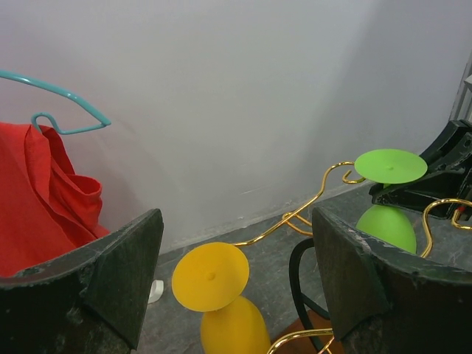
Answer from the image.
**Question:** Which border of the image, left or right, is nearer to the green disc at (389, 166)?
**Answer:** right

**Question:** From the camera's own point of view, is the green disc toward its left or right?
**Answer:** right

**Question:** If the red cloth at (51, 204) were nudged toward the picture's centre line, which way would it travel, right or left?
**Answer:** right

